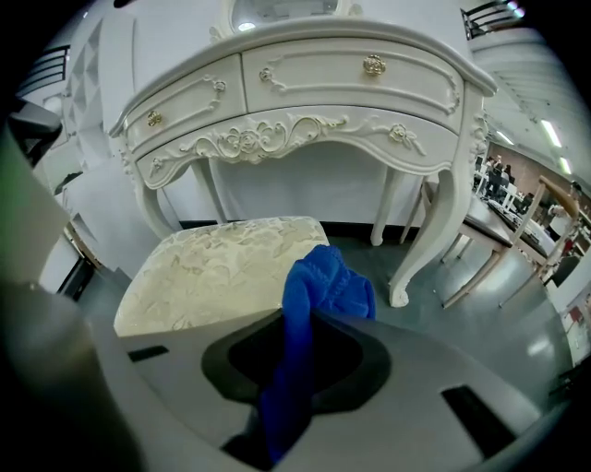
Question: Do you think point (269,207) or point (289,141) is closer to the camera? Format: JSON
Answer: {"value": "point (289,141)"}

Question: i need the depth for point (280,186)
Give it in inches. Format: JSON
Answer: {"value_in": 27.7}

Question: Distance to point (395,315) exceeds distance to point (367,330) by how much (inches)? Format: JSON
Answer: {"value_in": 16.0}

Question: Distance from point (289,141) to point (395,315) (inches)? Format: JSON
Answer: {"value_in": 27.3}

